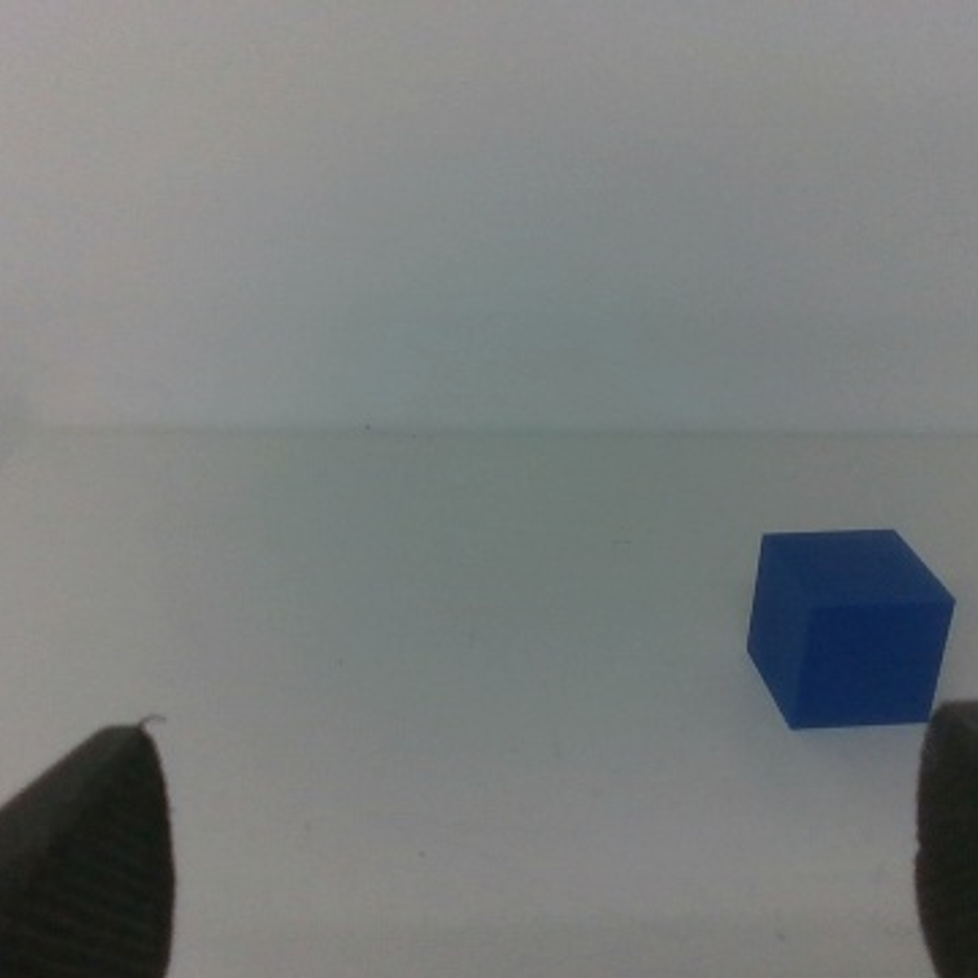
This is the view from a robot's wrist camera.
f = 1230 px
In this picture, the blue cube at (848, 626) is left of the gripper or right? Easy: right.
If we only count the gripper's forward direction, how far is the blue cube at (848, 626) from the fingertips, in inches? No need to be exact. It's 11 in.
